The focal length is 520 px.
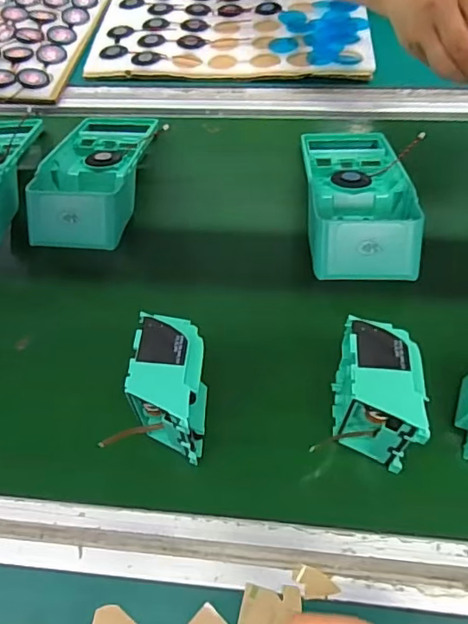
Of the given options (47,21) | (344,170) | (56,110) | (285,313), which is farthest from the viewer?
(47,21)

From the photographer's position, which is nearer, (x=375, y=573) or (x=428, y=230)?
(x=375, y=573)

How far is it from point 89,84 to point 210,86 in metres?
0.139

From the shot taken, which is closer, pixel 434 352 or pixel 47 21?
pixel 434 352

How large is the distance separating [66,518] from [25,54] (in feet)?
1.730

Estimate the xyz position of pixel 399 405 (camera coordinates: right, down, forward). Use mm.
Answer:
(90, 51, 291)

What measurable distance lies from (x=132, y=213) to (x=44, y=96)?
8.47 inches

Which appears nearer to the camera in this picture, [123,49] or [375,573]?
[375,573]

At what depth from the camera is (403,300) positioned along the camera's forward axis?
430mm

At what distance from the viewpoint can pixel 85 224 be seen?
16.45 inches

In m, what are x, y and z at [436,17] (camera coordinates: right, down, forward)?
(0.158, -0.230, 0.404)

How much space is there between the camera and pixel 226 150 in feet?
1.715

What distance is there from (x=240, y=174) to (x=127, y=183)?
12.4 centimetres

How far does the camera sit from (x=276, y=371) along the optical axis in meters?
0.381

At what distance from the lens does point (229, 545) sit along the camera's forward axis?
12.51 inches

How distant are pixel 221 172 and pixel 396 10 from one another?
0.203 metres

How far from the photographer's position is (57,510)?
0.329m

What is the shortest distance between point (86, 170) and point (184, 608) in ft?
1.206

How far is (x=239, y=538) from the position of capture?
32.0 cm

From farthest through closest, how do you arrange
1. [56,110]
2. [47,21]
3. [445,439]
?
[47,21], [56,110], [445,439]

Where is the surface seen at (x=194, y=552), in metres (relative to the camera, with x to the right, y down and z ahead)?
(-0.024, 0.143, 0.315)

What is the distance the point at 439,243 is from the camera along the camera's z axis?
46.2 centimetres

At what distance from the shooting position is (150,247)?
0.449 metres
